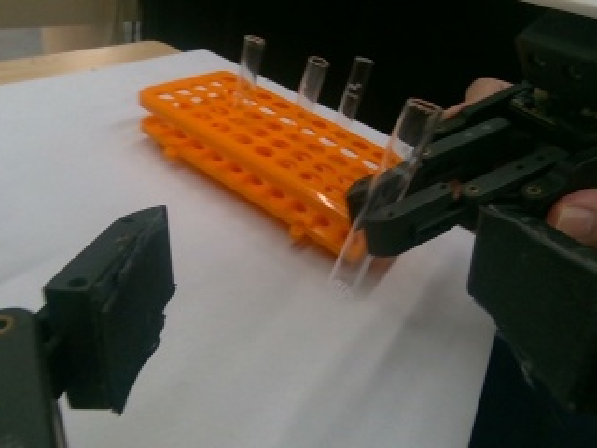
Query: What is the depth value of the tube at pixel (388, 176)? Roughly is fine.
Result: 175 mm
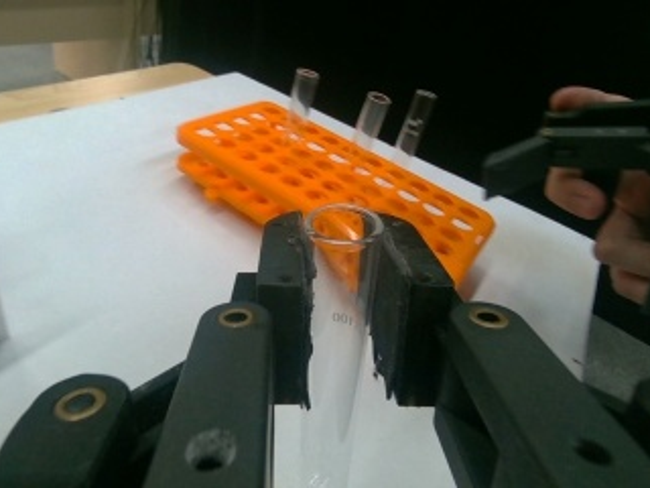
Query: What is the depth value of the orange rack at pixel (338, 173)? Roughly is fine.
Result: 351 mm
